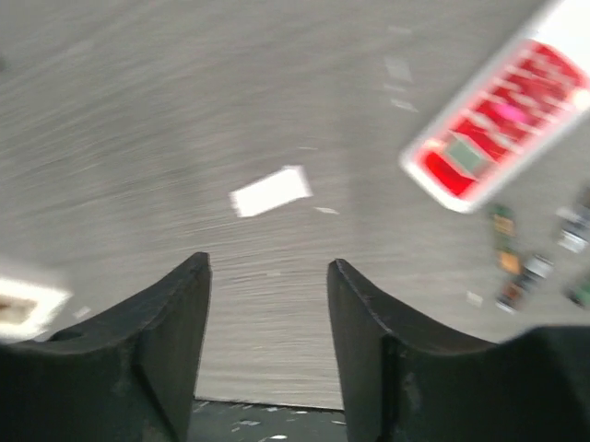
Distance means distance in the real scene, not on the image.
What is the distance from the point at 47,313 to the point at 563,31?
0.335m

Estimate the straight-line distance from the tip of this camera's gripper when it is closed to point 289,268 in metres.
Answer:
0.195

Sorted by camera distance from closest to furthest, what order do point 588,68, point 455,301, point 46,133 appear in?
1. point 588,68
2. point 455,301
3. point 46,133

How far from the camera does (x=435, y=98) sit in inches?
10.77

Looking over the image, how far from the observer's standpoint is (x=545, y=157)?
257 millimetres

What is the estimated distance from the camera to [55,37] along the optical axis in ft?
1.297

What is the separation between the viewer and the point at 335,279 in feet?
0.422

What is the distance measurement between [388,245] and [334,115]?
10.6 cm

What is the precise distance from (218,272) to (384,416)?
0.314m

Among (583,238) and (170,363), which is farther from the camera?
(583,238)

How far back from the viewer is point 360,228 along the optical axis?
1.022 ft

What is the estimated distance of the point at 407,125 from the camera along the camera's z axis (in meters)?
0.284

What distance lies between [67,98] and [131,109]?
8.9cm

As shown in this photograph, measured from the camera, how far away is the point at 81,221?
43.3cm

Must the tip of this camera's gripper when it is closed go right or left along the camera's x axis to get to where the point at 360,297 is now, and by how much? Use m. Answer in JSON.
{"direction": "right", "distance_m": 0.027}

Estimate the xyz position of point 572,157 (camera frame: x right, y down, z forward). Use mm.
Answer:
(171, -39, 251)

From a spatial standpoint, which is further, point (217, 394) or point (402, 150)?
point (217, 394)

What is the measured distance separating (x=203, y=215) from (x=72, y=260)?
0.658 feet

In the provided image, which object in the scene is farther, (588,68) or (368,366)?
(588,68)

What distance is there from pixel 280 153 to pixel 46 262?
0.344 meters

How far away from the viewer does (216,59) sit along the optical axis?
33.1 cm

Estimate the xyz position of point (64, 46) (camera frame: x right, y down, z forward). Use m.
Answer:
(-0.236, -0.179, 0.394)

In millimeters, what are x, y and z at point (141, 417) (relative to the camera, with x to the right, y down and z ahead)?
(-29, 37, 72)

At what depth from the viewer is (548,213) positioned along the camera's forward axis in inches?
10.31

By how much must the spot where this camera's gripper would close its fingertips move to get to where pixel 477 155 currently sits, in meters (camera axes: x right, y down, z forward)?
(0.125, -0.059, 0.107)

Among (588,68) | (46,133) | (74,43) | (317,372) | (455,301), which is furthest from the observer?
(46,133)

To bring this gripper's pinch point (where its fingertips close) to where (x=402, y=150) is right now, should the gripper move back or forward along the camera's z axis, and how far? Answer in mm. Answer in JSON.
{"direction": "forward", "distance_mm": 139}
